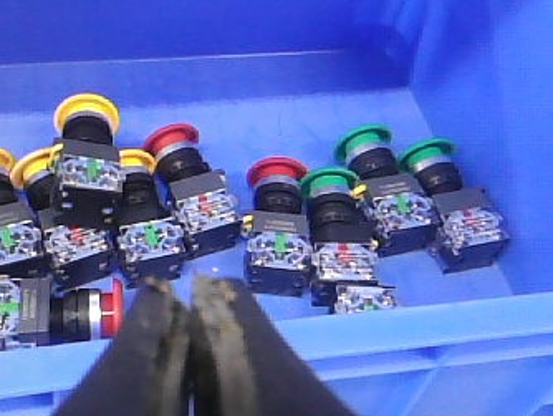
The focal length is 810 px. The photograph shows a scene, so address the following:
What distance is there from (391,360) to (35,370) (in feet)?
0.407

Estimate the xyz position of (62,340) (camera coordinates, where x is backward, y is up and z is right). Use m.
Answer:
(-0.410, -0.067, -0.108)

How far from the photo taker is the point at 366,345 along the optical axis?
10.86 inches

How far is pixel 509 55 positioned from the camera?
47.6 centimetres

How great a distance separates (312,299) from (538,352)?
170 millimetres

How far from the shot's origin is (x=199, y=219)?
1.500 feet

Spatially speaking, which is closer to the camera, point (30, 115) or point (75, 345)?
point (75, 345)

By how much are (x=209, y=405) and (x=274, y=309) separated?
0.361 metres

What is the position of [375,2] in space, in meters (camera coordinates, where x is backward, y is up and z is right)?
(-0.574, 0.144, 0.069)

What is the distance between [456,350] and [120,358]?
0.755ft

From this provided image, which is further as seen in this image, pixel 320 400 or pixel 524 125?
pixel 524 125

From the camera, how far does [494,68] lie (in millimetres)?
492

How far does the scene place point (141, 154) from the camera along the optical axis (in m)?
0.472

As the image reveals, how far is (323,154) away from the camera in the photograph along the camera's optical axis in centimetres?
53.9

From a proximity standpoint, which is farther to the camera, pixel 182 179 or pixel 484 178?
pixel 484 178

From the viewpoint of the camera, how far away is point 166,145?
48.4 cm

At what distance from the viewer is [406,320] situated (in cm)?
28.5

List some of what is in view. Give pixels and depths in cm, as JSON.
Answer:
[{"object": "red button", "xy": [90, 314], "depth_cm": 40.6}, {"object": "buttons", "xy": [121, 227], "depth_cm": 44.3}, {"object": "yellow button", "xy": [88, 113], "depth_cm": 45.7}]
